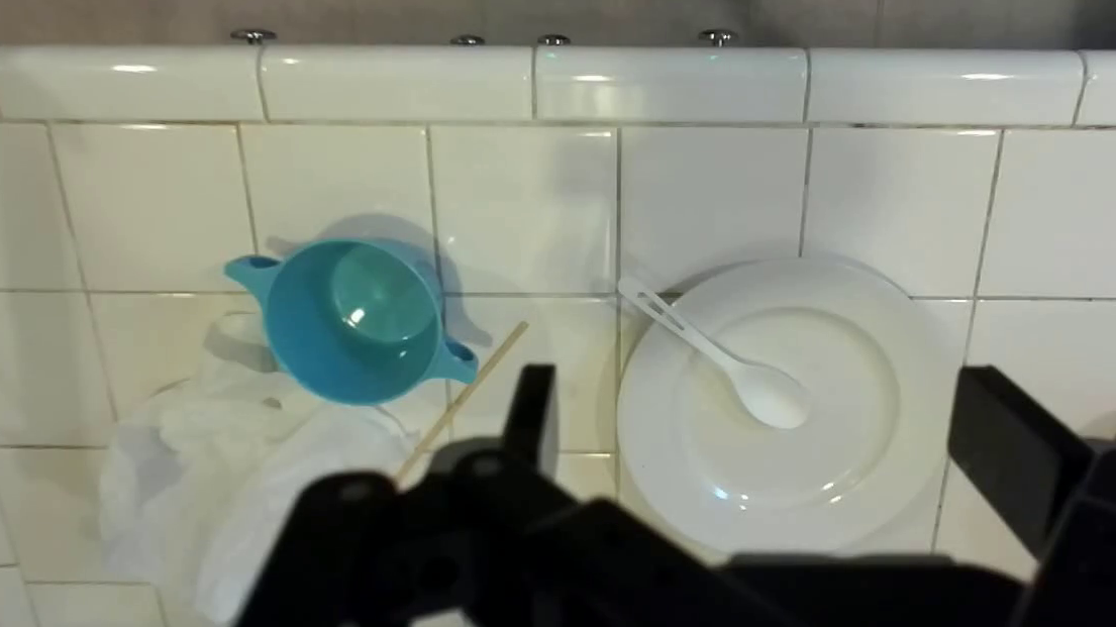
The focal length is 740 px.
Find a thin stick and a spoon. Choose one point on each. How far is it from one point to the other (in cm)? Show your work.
Thin stick: at (491, 364), depth: about 48.2 cm
Spoon: at (770, 394), depth: about 47.9 cm
Gap across the image: about 18.2 cm
Depth gap = 48.2 - 47.9 = 0.3 cm
Distance = sqrt(gap across the image^2 + depth gap^2) = sqrt(18.2^2 + 0.3^2) = 18.2 cm
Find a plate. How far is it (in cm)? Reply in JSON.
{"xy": [840, 512], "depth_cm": 50.1}
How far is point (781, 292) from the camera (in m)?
0.45
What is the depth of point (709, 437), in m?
0.49
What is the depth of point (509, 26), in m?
1.10
